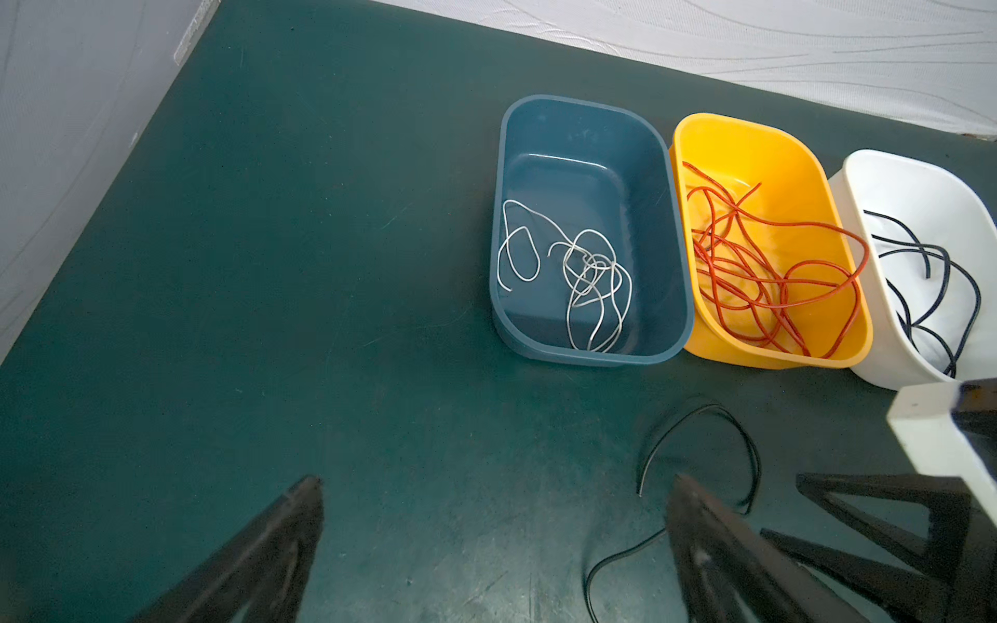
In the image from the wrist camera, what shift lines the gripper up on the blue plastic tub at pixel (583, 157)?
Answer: Just 10.6 cm right and 4.6 cm up.
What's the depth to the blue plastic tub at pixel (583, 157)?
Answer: Estimated at 38.8 cm.
